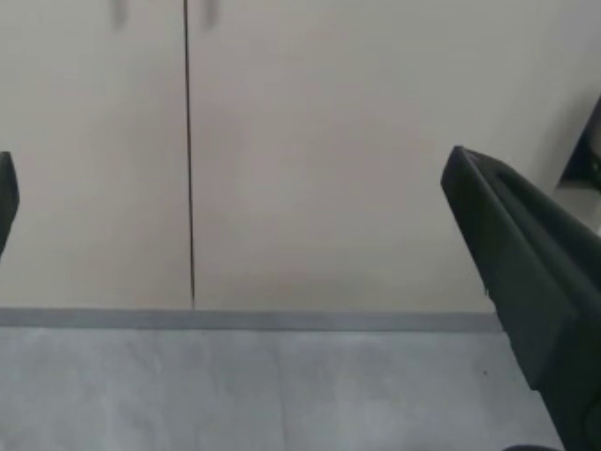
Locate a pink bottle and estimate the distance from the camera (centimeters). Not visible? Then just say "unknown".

unknown

How far away from the viewer does the point at (578,141) sit? I need it in centimeters. No need to be exact.

It's 67 cm away.

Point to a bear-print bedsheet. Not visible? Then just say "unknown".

unknown

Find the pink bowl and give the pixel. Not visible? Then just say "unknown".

unknown

How far back from the lens is the point at (341,88)? I need it in centimeters. No need to be exact.

Approximately 57 cm.

